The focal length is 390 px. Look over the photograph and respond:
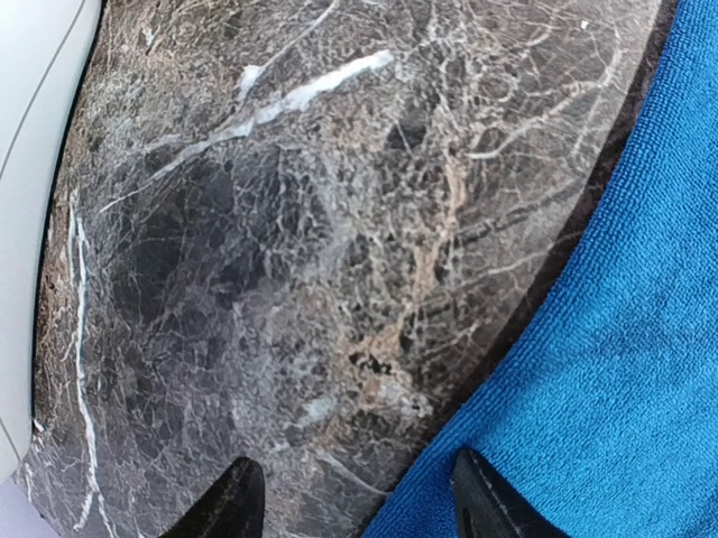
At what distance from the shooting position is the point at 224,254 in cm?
10.9

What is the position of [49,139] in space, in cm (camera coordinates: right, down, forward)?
(-12.0, -5.2, 11.5)

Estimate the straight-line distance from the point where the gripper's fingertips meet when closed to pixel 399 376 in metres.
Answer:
0.029

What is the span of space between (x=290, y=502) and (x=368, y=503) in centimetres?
2.8

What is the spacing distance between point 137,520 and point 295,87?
8.18 inches

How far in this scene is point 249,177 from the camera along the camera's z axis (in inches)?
4.09

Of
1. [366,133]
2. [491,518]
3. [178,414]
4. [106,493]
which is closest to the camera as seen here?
[491,518]

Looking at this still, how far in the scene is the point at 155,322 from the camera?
12.1cm

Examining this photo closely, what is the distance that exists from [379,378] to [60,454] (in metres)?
0.206

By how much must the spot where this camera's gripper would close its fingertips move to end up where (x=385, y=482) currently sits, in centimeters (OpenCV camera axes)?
(0.8, 0.9, 1.0)

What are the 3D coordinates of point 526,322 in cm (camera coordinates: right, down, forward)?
(4.3, 1.3, 8.6)

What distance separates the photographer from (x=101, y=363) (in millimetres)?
135

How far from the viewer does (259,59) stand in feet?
0.325

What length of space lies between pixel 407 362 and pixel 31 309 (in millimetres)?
173

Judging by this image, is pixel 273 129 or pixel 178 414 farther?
pixel 178 414

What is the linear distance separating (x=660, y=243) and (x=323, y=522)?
130 mm

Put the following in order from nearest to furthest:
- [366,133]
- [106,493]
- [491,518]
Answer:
[491,518] → [366,133] → [106,493]

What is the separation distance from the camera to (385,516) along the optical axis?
0.100 metres

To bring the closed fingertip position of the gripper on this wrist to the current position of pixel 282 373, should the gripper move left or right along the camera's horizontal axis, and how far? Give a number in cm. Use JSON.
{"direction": "left", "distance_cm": 2.2}

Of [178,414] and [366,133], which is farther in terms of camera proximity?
[178,414]

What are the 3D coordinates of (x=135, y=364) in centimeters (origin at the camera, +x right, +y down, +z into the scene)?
(-8.1, 3.6, 12.8)

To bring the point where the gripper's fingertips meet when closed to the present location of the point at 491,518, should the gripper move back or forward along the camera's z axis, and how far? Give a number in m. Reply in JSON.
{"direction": "back", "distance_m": 0.031}

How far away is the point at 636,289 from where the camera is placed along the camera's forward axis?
7.3cm

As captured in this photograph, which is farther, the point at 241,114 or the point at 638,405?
the point at 241,114

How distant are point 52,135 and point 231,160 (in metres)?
0.089

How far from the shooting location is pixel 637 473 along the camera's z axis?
75 millimetres

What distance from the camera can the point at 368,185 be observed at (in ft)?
0.310
